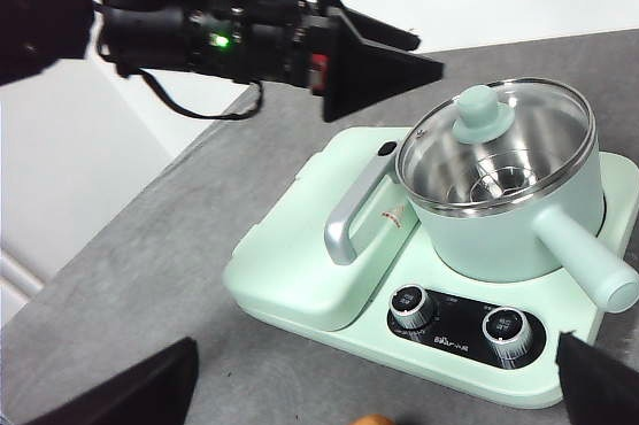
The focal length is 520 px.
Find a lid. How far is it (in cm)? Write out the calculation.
Position in the image: (501, 144)
Endpoints: (404, 184), (588, 106)
Size in the image = sqrt((588 - 404)^2 + (184 - 106)^2) = 200 px
Actual size ≈ 15.1 cm
Distance = focal length * actual size / size in the image = 520 * 15.1 / 200 = 39.3 cm
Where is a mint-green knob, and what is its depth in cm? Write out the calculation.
Position in the image: (484, 120)
Endpoints: (483, 85), (483, 141)
Size in the image = 141 - 85 = 56 px
Actual size ≈ 4.1 cm
Distance = focal length * actual size / size in the image = 520 * 4.1 / 56 = 38.1 cm
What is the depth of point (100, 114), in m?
1.434
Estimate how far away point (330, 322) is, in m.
0.452
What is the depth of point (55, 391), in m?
0.637
